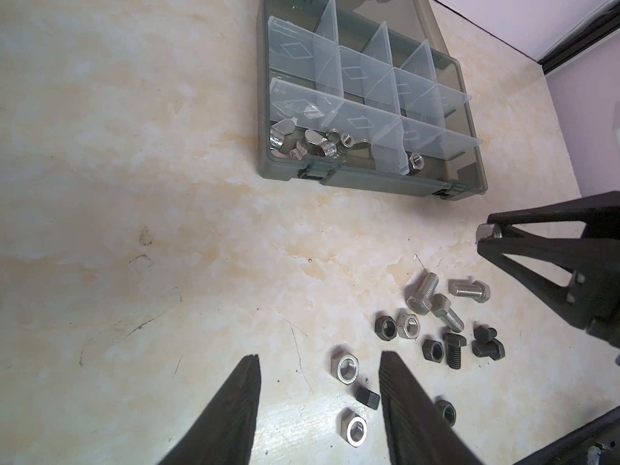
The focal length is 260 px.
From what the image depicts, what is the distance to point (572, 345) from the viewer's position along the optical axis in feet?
1.39

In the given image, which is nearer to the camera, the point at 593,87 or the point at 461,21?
the point at 461,21

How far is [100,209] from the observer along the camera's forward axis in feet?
0.67

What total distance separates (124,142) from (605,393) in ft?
2.49

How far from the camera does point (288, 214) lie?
26.5cm

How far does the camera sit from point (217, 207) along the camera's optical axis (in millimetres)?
238

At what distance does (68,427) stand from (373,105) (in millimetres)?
383

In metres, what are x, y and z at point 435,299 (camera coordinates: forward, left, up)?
(0.308, -0.149, -0.074)

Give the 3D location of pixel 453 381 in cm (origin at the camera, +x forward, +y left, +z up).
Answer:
(30.8, -17.0, -16.4)

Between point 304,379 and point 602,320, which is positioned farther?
point 304,379

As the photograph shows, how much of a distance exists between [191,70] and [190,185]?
0.367 feet

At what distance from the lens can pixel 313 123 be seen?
0.914ft

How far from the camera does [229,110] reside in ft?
0.86

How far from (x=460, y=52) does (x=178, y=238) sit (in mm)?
576

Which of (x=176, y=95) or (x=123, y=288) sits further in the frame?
(x=176, y=95)

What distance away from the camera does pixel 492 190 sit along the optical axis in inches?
16.64

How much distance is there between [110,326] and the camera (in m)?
0.19
